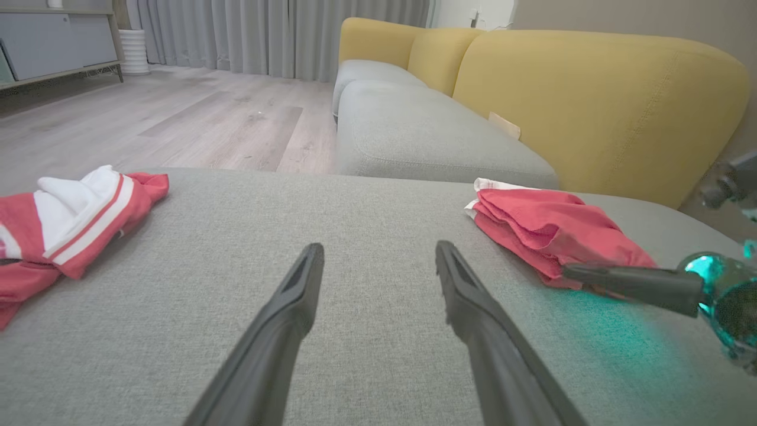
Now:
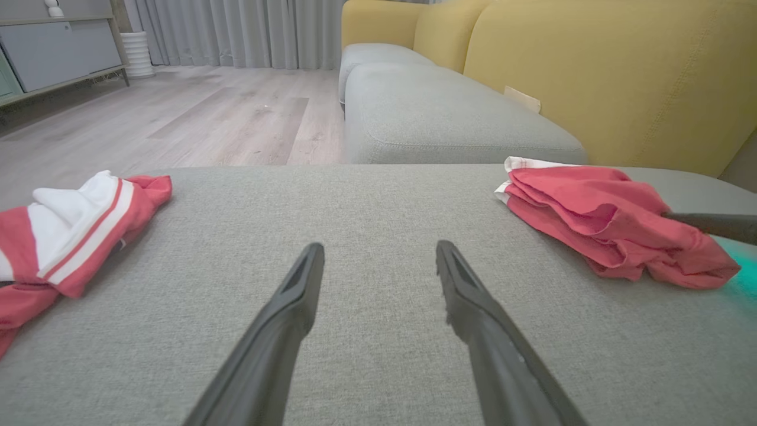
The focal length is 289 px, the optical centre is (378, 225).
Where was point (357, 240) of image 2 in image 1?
[337, 243]
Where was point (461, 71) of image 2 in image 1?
[451, 94]
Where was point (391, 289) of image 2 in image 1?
[364, 286]
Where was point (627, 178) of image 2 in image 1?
[581, 203]
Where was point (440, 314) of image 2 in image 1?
[406, 309]
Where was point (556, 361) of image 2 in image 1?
hidden
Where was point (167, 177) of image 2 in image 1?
[164, 175]
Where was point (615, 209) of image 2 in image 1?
[557, 229]
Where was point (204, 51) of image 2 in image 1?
[201, 54]
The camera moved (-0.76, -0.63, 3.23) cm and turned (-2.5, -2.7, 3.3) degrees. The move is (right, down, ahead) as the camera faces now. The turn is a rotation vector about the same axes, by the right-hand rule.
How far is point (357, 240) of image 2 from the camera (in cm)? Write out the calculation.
Match in image 1: (337, 243)
Lens distortion: small
Corrected for the turn = (337, 243) rotated by (2.5, 2.7, -3.3) degrees = (352, 232)
Parallax in y = 232 - 240 = -8 px, too small to triangulate
Depth by eye: about 26.2 cm
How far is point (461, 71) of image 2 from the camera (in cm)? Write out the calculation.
Match in image 1: (451, 94)
Lens distortion: small
Corrected for the turn = (451, 94) rotated by (2.5, 2.7, -3.3) degrees = (459, 72)
Parallax in x = 459 - 461 = -2 px, too small to triangulate
Depth by eye: about 153.8 cm
